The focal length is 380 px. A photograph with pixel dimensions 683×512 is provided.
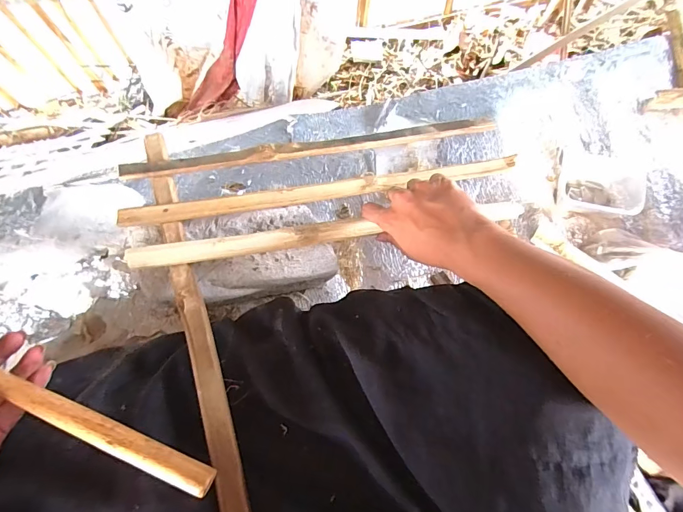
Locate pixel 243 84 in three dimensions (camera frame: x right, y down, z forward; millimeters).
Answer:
(-276, -480, 1068)

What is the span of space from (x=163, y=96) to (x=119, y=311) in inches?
34.21

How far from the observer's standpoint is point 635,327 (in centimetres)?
23.6

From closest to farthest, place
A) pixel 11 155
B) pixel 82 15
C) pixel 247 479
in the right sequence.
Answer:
pixel 247 479
pixel 82 15
pixel 11 155

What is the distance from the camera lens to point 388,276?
1.771ft

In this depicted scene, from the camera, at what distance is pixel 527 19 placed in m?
1.265

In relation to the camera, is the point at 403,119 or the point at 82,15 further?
the point at 82,15

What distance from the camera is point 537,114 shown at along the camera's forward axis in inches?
24.16

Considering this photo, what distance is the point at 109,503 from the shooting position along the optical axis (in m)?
0.301

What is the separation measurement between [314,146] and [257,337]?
0.846 ft

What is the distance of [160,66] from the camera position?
1.035m

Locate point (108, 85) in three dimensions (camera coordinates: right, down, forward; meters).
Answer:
(-0.799, -0.586, 1.307)

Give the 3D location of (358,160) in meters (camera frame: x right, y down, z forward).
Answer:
(0.027, -0.149, 0.593)

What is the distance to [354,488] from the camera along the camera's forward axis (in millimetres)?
334

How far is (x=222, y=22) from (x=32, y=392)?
0.914m

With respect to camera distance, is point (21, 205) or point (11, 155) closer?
point (21, 205)

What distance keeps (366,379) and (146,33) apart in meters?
1.013

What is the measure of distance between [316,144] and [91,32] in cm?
102.6

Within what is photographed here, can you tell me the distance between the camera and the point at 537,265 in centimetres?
29.3

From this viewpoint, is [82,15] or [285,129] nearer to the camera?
[285,129]

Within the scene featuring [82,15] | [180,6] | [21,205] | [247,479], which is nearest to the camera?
[247,479]

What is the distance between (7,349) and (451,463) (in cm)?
36.3

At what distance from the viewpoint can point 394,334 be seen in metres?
0.341
